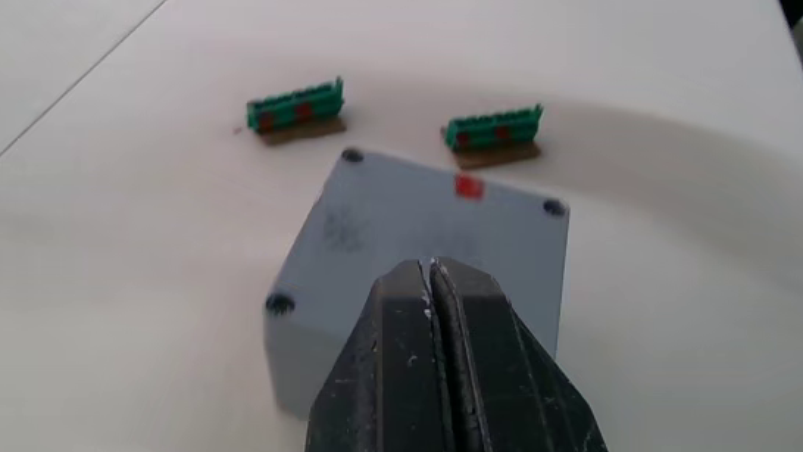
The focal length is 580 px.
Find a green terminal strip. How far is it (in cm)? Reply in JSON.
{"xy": [316, 103], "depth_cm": 25.3}
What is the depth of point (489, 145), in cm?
25.6
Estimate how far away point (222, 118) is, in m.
0.260
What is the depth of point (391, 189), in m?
0.165
